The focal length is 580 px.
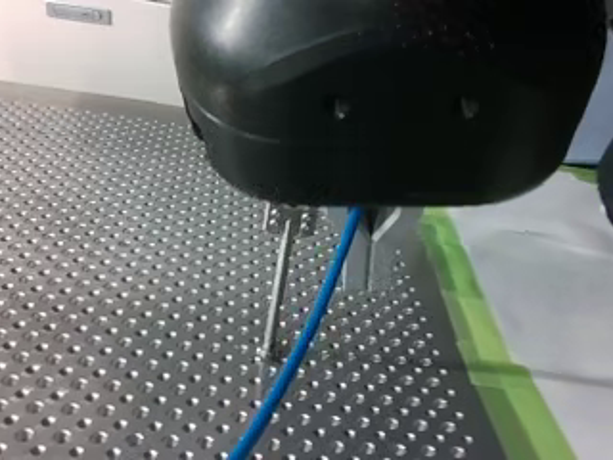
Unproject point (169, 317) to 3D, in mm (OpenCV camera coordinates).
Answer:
(-102, 65, 434)

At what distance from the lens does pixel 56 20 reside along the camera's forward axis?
1.150 metres

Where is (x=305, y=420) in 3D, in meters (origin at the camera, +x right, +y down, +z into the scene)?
(-0.001, 0.124, 0.374)

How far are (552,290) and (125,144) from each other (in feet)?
1.585

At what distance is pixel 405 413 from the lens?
39.2cm

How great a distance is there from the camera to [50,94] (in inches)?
29.34

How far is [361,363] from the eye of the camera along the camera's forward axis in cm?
42.4

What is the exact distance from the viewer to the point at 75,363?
0.381 metres

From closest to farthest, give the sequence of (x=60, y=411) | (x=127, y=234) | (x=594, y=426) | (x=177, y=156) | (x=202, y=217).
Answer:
(x=60, y=411)
(x=594, y=426)
(x=127, y=234)
(x=202, y=217)
(x=177, y=156)

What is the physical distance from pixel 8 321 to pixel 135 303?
8.4cm

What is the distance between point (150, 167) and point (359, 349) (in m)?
0.320

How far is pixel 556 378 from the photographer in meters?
0.448

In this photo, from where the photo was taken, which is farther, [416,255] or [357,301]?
[416,255]

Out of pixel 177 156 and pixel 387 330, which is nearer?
pixel 387 330

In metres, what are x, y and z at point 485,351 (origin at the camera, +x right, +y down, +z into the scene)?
(0.143, 0.097, 0.460)

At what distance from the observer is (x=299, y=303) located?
473 millimetres

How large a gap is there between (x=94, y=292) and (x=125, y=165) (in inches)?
8.36

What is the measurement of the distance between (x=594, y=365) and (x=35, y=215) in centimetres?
49.3

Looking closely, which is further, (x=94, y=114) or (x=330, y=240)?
(x=94, y=114)

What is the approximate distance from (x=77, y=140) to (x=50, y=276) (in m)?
0.248

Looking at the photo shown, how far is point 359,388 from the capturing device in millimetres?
402

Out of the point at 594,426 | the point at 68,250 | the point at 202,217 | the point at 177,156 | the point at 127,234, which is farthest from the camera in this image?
the point at 177,156

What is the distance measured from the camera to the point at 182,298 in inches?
17.88
